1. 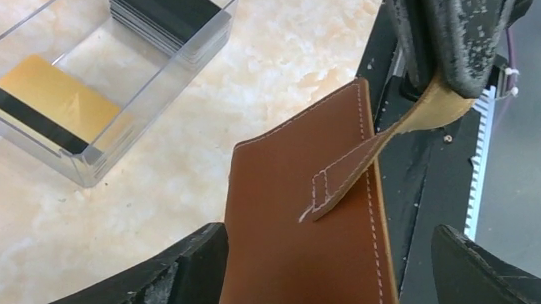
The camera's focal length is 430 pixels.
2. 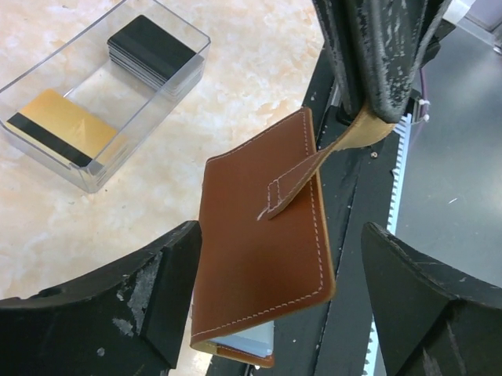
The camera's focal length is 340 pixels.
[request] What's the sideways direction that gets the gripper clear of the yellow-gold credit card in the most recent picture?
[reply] right
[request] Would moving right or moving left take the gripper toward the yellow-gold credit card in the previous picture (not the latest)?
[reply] left
